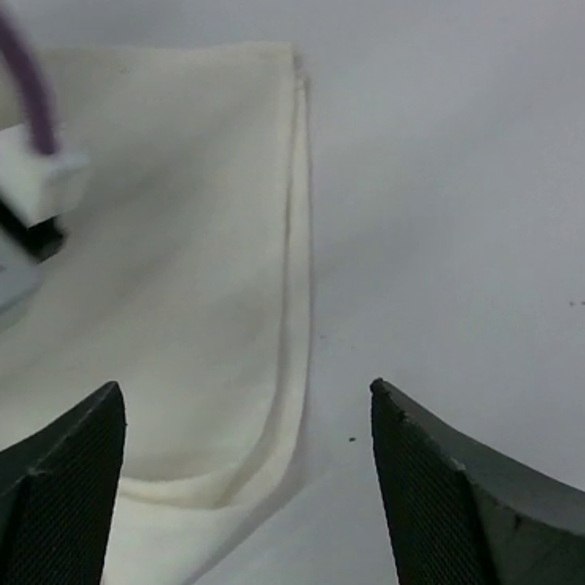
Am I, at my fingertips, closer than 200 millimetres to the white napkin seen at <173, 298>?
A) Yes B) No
A) Yes
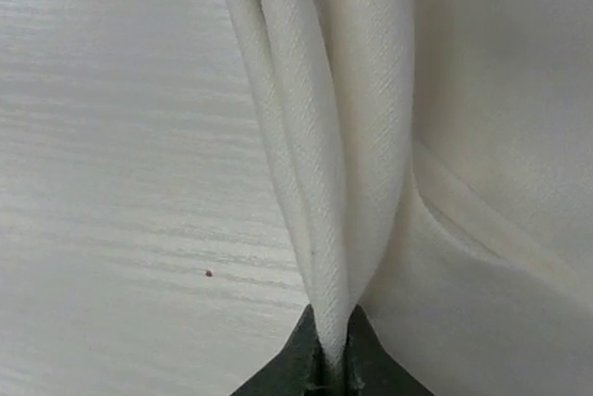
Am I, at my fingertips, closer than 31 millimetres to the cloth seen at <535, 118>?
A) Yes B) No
B) No
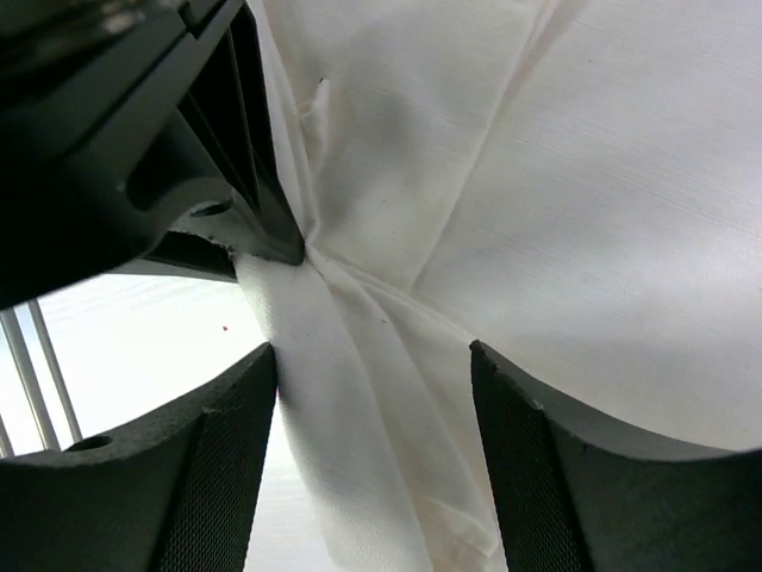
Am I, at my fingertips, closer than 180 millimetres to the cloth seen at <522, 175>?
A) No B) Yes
B) Yes
